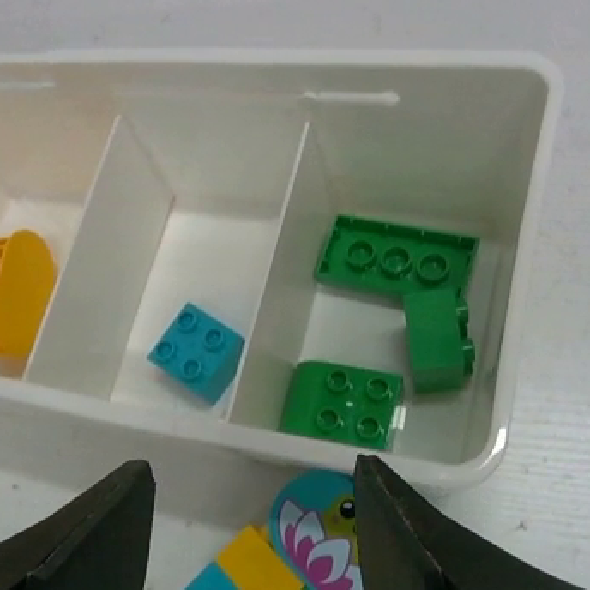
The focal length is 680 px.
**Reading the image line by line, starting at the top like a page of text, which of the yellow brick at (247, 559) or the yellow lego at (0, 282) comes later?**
the yellow brick

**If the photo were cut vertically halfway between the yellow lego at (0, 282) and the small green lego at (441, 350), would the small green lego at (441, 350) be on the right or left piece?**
right

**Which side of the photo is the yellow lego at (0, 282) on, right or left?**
left

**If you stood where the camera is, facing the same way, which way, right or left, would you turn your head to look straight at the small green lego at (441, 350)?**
right

